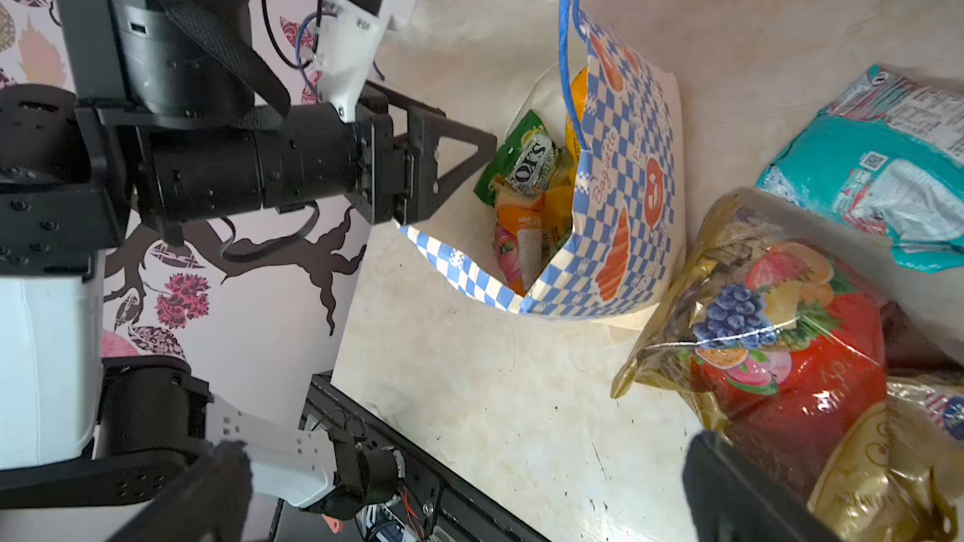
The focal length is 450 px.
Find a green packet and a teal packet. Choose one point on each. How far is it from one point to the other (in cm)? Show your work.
Green packet: at (522, 167), depth ≈ 59.2 cm
Teal packet: at (910, 162), depth ≈ 32.7 cm
Difference in the image plane ≈ 25.2 cm
Depth difference = 59.2 - 32.7 = 26.5 cm
Total distance = √(difference in the image plane² + depth difference²) = √(25.2² + 26.5²) = 36.6 cm
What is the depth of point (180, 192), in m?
0.237
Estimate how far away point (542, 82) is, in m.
0.596
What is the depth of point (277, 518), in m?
0.839
